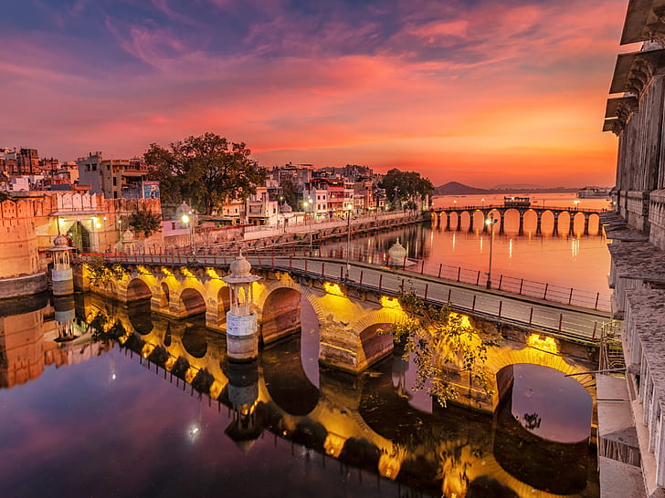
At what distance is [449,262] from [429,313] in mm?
40868

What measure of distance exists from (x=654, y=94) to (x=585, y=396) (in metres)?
15.6

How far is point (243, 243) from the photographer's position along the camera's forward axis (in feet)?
177

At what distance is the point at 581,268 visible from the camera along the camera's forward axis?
52.1m

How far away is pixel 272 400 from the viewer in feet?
67.1

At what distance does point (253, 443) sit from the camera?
1727 centimetres

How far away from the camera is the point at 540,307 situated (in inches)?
693

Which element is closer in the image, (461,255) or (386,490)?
(386,490)

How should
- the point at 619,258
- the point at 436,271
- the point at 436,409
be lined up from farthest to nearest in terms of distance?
the point at 436,271 → the point at 436,409 → the point at 619,258

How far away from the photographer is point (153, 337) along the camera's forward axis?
2852 cm

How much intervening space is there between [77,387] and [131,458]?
826cm

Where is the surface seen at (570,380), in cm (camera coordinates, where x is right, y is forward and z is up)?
(1129, 2095, -626)

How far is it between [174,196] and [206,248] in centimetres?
1699

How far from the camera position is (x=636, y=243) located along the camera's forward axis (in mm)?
8242

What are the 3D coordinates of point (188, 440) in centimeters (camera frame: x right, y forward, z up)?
(-559, 1716, -747)

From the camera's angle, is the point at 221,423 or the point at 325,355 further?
the point at 325,355

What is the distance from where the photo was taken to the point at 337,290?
20969 millimetres

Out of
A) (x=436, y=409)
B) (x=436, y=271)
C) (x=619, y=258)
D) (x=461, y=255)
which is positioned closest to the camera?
(x=619, y=258)

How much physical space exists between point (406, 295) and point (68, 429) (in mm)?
14744

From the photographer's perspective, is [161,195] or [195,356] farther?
[161,195]

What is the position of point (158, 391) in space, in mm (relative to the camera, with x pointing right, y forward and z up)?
(-8435, 21406, -6929)

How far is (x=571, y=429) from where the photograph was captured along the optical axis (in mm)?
17047

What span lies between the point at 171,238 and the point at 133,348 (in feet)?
83.7
